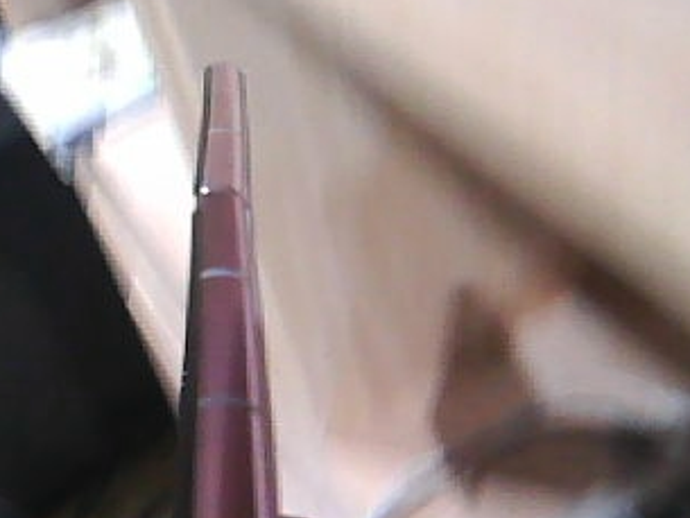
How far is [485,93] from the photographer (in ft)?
0.800

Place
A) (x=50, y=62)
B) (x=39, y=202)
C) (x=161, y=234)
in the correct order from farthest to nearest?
(x=39, y=202) → (x=50, y=62) → (x=161, y=234)

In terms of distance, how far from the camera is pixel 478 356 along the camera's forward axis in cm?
62.1

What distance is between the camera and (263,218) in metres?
0.494

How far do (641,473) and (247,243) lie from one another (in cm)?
44.5

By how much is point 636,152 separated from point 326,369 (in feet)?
1.185

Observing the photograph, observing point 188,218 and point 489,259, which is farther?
point 188,218

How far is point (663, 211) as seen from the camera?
20.8 cm

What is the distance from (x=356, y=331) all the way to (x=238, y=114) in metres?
0.371

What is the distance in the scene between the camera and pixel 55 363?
1452mm

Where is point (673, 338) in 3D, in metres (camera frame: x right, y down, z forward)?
(0.172, 0.043, 0.620)

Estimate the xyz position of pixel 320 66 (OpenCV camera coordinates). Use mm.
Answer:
(-11, -80, 472)

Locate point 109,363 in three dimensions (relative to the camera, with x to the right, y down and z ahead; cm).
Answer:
(-32.2, 14.3, 150.9)

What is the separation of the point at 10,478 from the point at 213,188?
1440mm

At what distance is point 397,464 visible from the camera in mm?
589

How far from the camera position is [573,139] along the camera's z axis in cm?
22.7

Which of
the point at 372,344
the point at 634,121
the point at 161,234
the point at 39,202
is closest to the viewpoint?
the point at 634,121

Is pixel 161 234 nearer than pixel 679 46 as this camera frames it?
No

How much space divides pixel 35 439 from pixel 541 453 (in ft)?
3.487

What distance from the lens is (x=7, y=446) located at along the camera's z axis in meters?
1.470

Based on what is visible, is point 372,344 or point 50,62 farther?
point 50,62

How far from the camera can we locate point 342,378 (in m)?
0.575

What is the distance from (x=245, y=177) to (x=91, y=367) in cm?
137.1
